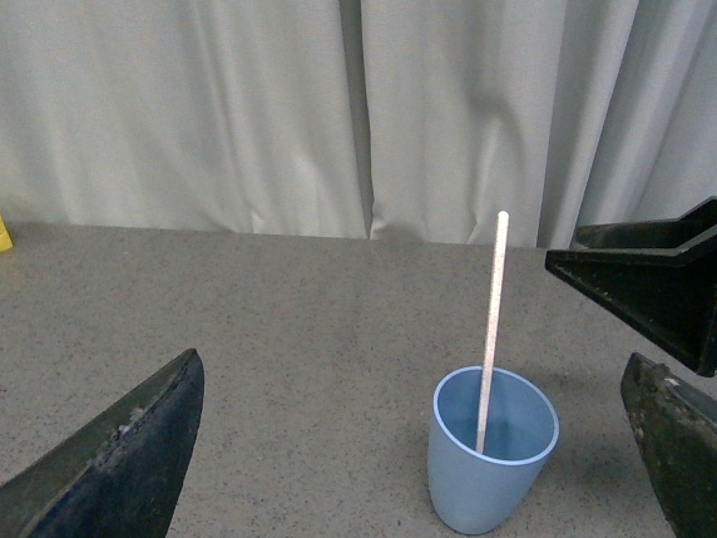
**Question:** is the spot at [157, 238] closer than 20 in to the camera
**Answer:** No.

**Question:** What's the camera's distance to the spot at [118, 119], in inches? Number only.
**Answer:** 24.1

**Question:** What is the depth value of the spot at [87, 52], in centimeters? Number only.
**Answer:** 56.8

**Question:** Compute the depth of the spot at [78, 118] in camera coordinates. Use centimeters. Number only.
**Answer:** 61.1

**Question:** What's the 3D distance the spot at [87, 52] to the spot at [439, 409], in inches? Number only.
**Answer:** 21.6

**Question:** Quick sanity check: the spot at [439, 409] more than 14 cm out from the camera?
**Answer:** Yes.

